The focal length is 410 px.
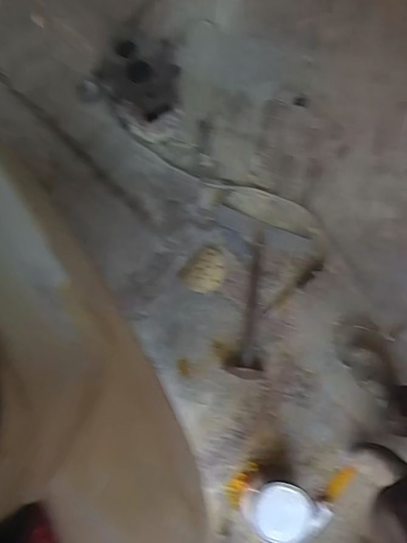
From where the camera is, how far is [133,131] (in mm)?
1343

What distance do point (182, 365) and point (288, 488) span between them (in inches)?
16.33

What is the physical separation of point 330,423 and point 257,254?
532 millimetres

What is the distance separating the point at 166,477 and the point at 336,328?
2.742 feet

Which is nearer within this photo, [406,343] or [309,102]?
[406,343]

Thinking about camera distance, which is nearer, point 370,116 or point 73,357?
point 73,357

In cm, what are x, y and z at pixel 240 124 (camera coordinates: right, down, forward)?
(12.4, -48.9, 135.0)

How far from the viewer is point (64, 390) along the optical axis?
1.484ft

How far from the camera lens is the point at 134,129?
4.403 ft

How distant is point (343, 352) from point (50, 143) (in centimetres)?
113.3

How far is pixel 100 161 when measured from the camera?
132.2 centimetres

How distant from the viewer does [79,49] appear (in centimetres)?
149.6

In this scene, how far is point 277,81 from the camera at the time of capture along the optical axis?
138.3 cm

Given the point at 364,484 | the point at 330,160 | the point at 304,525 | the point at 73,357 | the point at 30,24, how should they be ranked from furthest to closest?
the point at 30,24
the point at 330,160
the point at 364,484
the point at 304,525
the point at 73,357

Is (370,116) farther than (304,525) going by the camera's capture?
Yes

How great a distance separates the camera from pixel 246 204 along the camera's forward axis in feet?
4.188

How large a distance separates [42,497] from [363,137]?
1355 mm

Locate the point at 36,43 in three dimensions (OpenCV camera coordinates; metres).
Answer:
(-0.629, -0.861, 1.529)

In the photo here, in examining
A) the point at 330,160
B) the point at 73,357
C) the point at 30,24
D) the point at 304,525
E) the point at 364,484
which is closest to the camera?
the point at 73,357

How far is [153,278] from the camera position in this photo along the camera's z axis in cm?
123.6

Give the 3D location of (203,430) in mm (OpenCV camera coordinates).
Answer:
(-1, 449, 1145)

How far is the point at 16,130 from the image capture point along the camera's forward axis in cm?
129.7

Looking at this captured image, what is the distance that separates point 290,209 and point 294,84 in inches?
18.62
